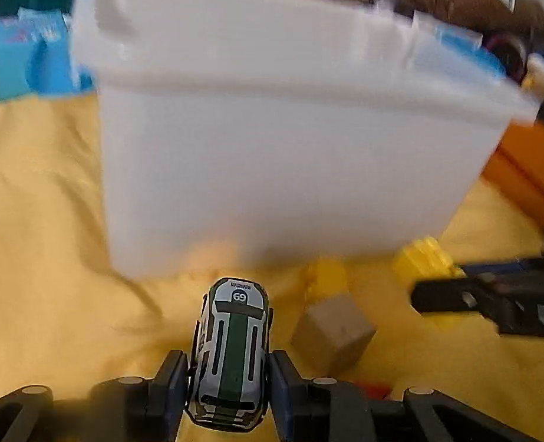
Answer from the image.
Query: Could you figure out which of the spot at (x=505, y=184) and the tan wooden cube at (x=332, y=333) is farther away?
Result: the spot at (x=505, y=184)
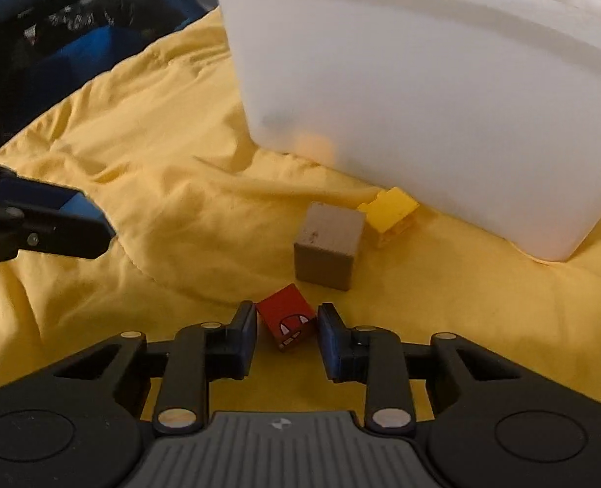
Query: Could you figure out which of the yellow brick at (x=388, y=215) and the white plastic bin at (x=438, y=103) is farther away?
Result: the yellow brick
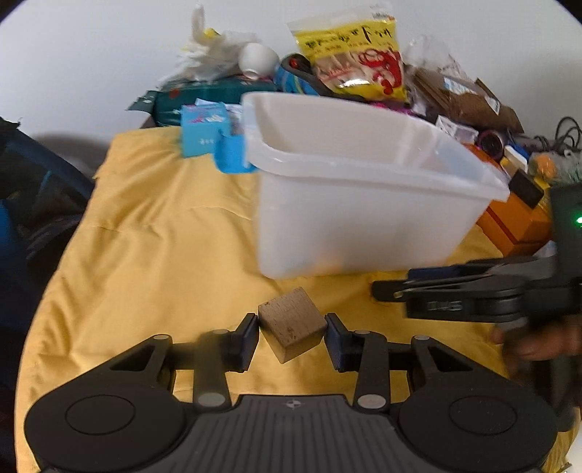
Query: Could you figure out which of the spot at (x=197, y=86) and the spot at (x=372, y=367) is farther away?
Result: the spot at (x=197, y=86)
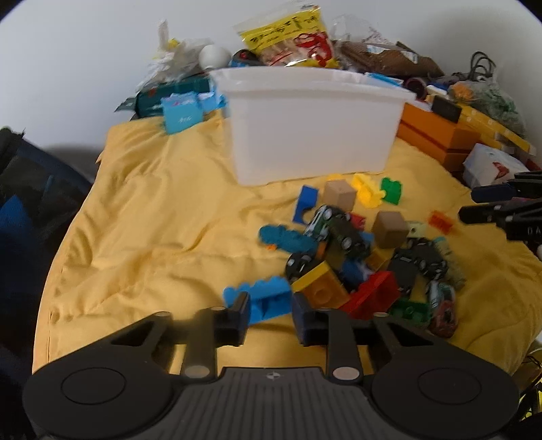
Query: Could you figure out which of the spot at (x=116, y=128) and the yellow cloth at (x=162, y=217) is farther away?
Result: the spot at (x=116, y=128)
